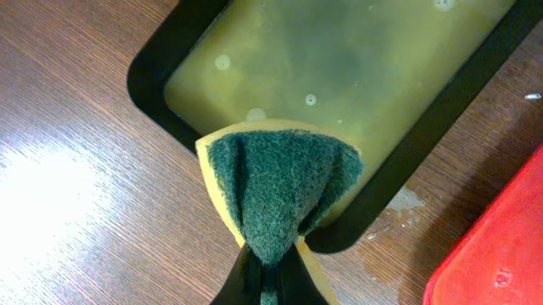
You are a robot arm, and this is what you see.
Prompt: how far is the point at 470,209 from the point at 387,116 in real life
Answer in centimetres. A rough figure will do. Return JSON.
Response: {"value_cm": 10}

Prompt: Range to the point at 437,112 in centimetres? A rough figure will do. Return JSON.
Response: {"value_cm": 20}

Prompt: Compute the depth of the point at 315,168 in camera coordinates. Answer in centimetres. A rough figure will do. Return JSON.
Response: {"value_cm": 8}

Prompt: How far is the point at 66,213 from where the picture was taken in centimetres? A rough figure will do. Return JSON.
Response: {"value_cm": 22}

